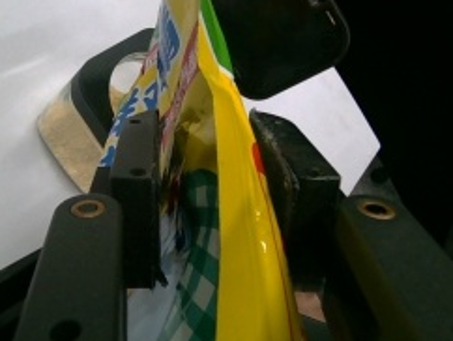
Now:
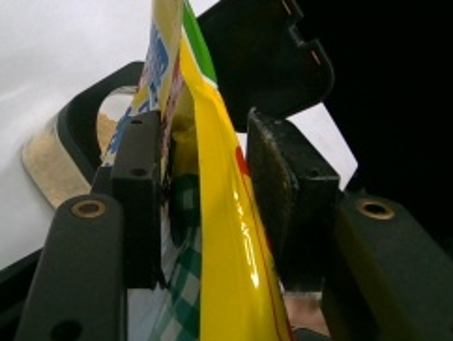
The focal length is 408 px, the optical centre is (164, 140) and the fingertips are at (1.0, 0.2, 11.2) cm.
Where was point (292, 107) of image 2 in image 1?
[306, 72]
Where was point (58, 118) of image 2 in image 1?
[72, 85]
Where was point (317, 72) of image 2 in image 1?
[332, 33]
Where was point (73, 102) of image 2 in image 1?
[86, 67]
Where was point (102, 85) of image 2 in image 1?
[113, 51]
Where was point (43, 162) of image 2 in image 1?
[60, 131]
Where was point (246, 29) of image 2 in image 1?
out of view
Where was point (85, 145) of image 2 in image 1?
[98, 108]
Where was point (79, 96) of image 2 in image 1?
[91, 61]
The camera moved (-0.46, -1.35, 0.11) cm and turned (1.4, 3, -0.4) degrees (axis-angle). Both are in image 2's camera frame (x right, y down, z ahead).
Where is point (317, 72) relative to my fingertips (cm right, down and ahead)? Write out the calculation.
In image 1: (332, 33)
Lens distortion: small
With the camera's turn undone = (332, 33) rotated by (-1.4, -3, 0.4) degrees = (307, 47)
Parallax in y = 47 - 72 = -25 px
Pixels from centre = 47 - 140 = -93 px
Depth = (focal length * move down - pixels from centre * move ahead) / parallax = (408 * (-1.35) - (-93) * 0.11) / (-25) = (-550.8 - (-10.23)) / (-25) = -540.57 / (-25) = 21.6 cm
Right of the camera = (x - centre x) * depth / focal length = (317 - 164) * 21.6 / 408 = 8.1 cm
Down from the camera = (y - centre y) * depth / focal length = (72 - 140) * 21.6 / 408 = -3.6 cm
Offset = (right, down, depth) - fingertips = (8.1, -3.6, 21.6) - (1.0, 0.2, 11.2) = (7.1, -3.8, 10.4) cm
If I closed now, would that point be between the fingertips? no
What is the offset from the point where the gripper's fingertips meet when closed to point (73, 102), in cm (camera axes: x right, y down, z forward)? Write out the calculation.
In image 1: (86, 67)
Lens distortion: small
With the camera's turn undone = (86, 67) rotated by (-1.4, -3, 0.4) degrees = (64, 76)
Parallax in y = 76 - 102 = -26 px
Pixels from centre = 76 - 140 = -64 px
Depth = (focal length * move down - pixels from centre * move ahead) / parallax = (408 * (-1.35) - (-64) * 0.11) / (-26) = (-550.8 - (-7.04)) / (-26) = -543.76 / (-26) = 20.9 cm
Right of the camera = (x - centre x) * depth / focal length = (73 - 164) * 20.9 / 408 = -4.7 cm
Down from the camera = (y - centre y) * depth / focal length = (102 - 140) * 20.9 / 408 = -1.9 cm
Offset = (right, down, depth) - fingertips = (-4.7, -1.9, 20.9) - (1.0, 0.2, 11.2) = (-5.7, -2.1, 9.7) cm
If I closed now, would that point be between the fingertips? no
